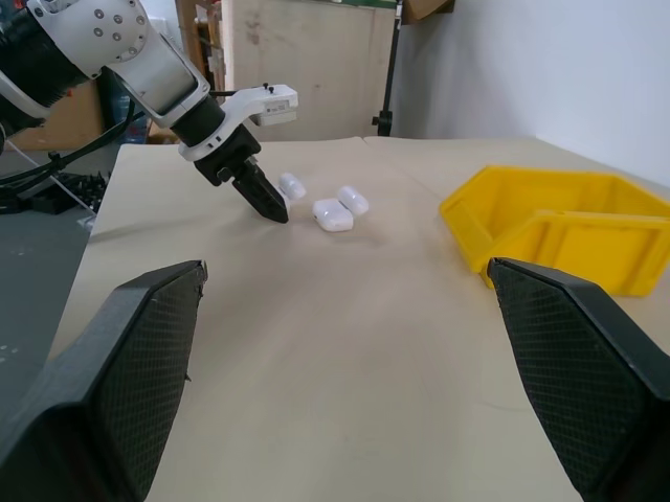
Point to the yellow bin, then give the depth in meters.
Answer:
(565,224), 0.343 meters

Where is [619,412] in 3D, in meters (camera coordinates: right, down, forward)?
(0.043, 0.024, 0.060)

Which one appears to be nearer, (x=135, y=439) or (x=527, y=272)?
(x=135, y=439)

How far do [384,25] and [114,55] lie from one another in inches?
38.39

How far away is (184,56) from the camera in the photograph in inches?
14.13

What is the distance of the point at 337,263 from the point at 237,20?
813 millimetres

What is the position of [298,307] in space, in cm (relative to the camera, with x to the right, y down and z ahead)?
(-2.3, 4.8, 33.4)

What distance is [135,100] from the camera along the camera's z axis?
1.155 ft

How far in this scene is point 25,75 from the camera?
0.297 meters

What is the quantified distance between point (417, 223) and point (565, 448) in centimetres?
43.5

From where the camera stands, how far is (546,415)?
77 mm

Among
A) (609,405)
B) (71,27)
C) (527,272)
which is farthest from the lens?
(71,27)

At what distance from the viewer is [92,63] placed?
31.0 cm

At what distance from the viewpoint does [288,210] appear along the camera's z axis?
1.626ft

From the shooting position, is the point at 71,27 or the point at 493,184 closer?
the point at 71,27

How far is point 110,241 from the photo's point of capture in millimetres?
403

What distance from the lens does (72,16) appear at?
28.6 centimetres

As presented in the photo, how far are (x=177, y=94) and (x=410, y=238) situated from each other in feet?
0.898
